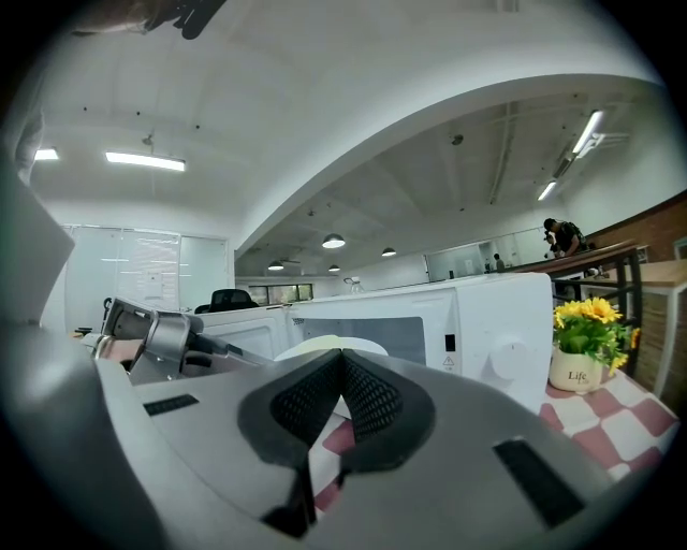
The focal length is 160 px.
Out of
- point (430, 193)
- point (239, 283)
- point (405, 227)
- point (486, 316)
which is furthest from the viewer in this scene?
point (405, 227)

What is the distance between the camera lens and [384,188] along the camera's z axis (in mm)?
3642

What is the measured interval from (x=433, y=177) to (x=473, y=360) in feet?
14.552

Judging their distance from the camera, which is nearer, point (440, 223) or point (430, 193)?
point (430, 193)

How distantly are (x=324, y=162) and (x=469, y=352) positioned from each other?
1.713 m

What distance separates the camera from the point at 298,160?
1703mm

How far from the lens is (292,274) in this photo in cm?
585.1

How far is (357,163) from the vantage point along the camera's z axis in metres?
1.331

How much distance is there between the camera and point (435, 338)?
0.179 meters

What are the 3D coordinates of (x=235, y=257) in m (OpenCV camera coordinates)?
(-2.516, -0.356, 3.293)

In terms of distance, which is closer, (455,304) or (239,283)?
(455,304)

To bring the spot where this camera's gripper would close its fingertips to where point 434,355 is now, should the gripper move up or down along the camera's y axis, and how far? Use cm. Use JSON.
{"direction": "down", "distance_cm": 5.2}

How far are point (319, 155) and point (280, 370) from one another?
1.886m

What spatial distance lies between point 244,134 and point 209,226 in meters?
1.838

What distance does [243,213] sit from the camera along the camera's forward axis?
9.653ft

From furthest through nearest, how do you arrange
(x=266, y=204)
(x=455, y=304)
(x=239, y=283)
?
(x=239, y=283) > (x=266, y=204) > (x=455, y=304)

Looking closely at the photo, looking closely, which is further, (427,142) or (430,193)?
(430,193)

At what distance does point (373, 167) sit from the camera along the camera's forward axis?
9.629 feet

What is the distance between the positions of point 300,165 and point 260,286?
15.575 ft

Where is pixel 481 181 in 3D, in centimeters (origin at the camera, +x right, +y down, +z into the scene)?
(358.3, -241.2, 314.8)

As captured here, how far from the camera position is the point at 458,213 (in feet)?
14.850

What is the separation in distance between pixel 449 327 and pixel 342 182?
370.8 cm

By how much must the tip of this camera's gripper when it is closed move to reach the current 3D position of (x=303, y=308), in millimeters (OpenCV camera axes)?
(-81, 23, 222)

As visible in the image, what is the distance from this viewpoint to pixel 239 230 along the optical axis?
9.730 feet

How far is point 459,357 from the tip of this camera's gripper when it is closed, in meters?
0.143

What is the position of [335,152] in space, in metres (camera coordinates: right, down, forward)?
(-0.089, -1.118, 1.290)

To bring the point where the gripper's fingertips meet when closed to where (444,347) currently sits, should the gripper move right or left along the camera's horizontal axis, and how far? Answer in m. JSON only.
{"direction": "right", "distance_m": 0.131}
